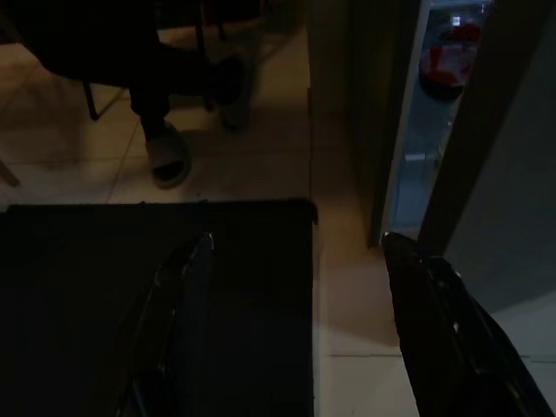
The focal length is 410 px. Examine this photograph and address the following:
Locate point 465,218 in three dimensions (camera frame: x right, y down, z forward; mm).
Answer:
(207, 11, 449)

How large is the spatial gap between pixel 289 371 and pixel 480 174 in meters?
0.59

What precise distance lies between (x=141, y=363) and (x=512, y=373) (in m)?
0.06

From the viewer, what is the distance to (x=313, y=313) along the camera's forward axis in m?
0.89

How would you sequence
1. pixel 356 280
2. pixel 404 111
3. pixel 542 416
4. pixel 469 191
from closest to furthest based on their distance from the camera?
1. pixel 542 416
2. pixel 469 191
3. pixel 404 111
4. pixel 356 280

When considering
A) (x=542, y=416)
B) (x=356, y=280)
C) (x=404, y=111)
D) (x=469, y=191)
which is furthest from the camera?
(x=356, y=280)

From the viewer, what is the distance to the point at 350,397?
0.79 metres

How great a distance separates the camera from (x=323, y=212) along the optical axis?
1.04 metres

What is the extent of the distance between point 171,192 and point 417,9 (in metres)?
0.81

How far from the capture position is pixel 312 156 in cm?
115.4

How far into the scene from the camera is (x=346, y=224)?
1.01m

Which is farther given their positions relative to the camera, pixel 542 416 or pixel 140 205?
pixel 140 205

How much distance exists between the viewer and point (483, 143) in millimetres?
366

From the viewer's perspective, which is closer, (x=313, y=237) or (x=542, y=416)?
(x=542, y=416)

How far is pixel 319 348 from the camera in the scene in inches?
33.52

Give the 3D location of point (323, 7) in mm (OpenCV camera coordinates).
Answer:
(109, -482, 969)

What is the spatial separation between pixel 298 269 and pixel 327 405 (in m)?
0.29

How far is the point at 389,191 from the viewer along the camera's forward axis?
78.4 cm

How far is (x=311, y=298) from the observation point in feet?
2.97

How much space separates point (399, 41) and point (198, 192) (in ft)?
2.33

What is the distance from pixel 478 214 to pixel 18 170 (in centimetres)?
131.4

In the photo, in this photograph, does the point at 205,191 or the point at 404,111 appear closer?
the point at 404,111

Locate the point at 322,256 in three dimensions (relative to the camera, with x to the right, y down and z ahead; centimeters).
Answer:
(10.5, 11.3, 96.6)
